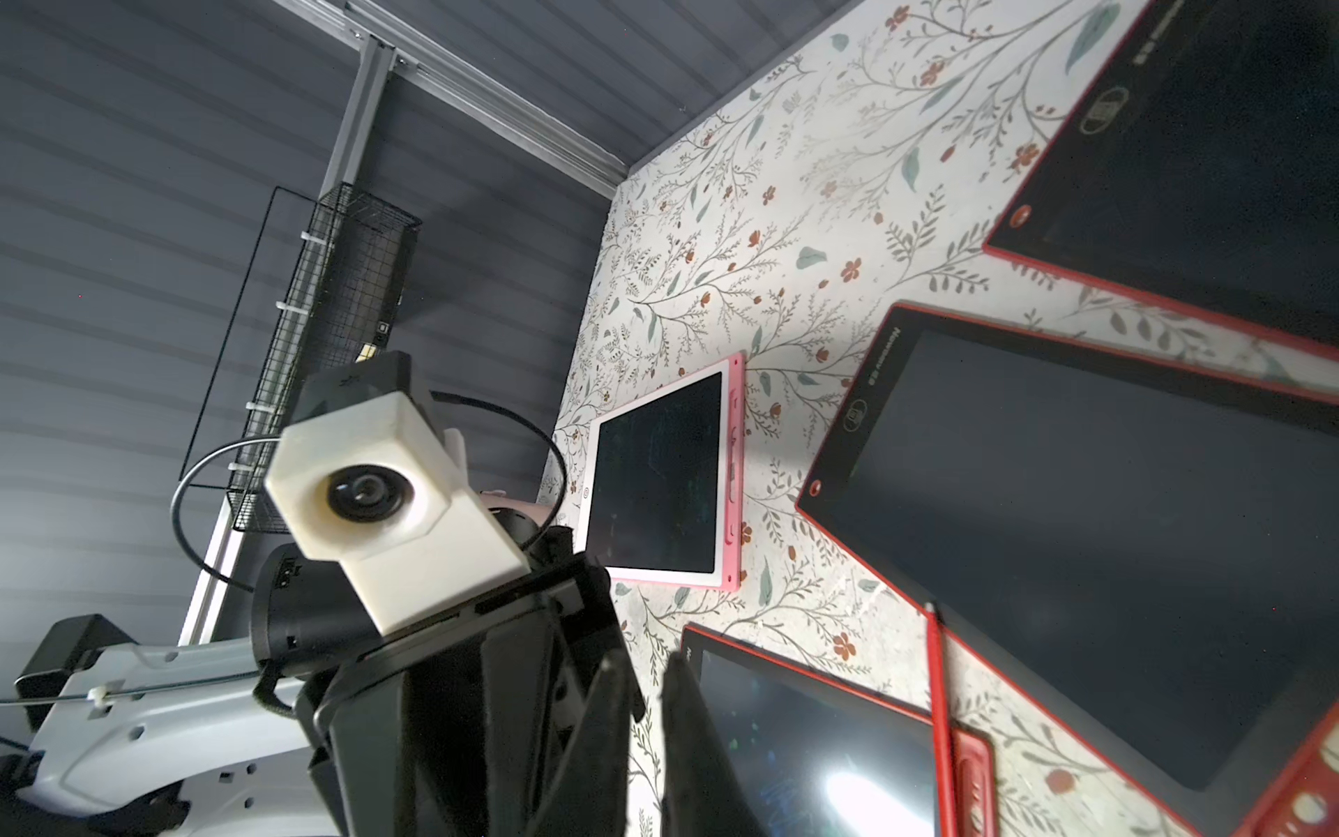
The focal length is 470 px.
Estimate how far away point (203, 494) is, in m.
0.571
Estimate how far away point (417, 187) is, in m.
0.676
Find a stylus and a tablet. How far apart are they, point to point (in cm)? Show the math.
Stylus: pixel (946, 777), depth: about 21.3 cm
Tablet: pixel (662, 483), depth: about 46.0 cm
Difference in the image plane: about 15.1 cm
Depth difference = 46.0 - 21.3 = 24.7 cm
Distance = sqrt(difference in the image plane^2 + depth difference^2) = sqrt(15.1^2 + 24.7^2) = 28.9 cm
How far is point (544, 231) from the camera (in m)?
0.767
